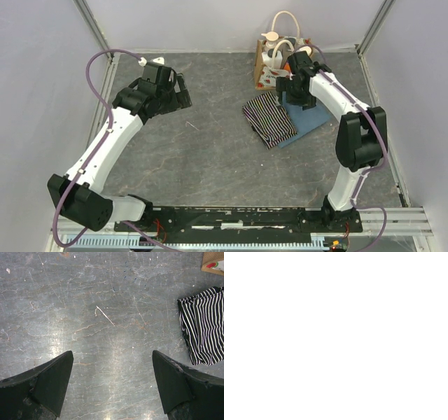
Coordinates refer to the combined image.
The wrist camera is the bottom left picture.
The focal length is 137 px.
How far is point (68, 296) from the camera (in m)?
0.323
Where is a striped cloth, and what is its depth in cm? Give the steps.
Location: (204, 329)
Endpoints: (200, 292), (200, 363)
Apparent size = 363 - 292 = 71 px
Actual size: about 20.2 cm
Depth = focal length * actual size / apparent size = 137 * 20.2 / 71 = 39.0 cm
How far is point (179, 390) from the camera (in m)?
0.087
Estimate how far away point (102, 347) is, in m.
0.361
